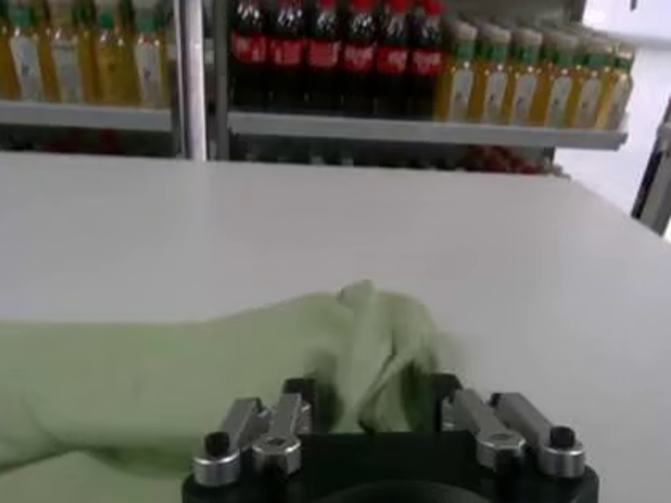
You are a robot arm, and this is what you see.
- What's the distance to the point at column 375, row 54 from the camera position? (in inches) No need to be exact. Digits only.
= 42
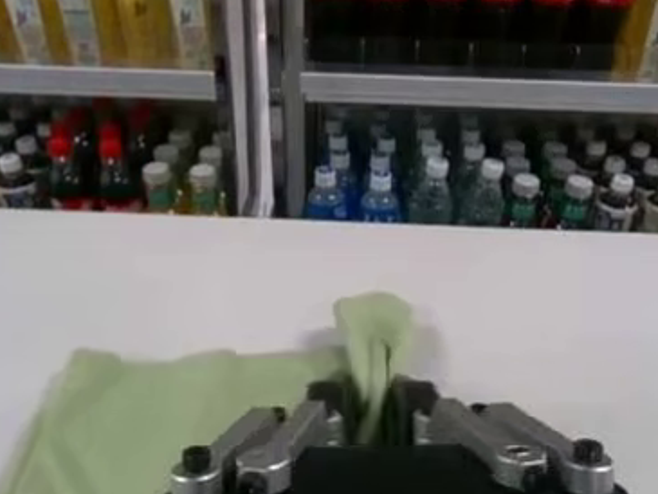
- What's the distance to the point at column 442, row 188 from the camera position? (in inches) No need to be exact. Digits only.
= 35
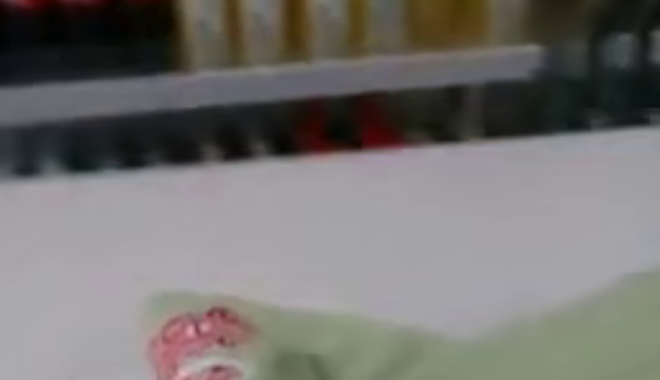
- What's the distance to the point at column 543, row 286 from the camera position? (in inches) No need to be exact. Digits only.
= 15
